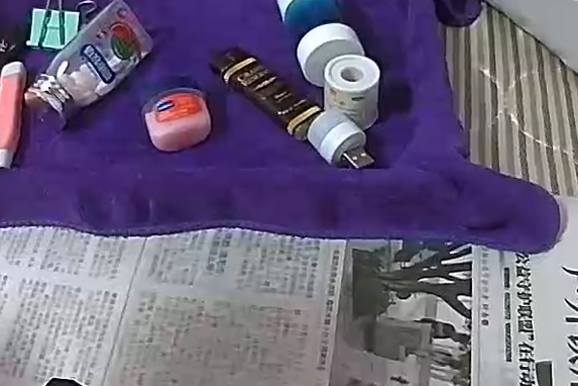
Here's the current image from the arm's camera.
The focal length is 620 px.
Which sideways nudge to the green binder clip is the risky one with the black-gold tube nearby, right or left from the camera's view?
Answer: right
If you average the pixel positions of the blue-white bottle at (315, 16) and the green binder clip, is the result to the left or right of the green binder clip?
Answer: right
